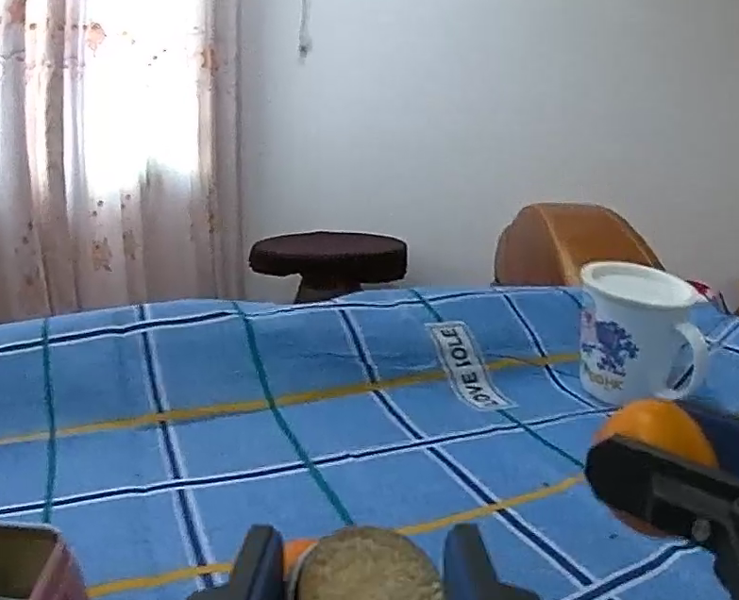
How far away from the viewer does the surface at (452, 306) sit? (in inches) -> 19.0 inches
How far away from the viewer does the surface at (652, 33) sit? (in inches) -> 87.2 inches
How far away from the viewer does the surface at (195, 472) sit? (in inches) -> 12.3 inches
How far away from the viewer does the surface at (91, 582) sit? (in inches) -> 8.5 inches
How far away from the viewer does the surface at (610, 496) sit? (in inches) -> 5.1 inches
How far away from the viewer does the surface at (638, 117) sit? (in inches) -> 91.1 inches
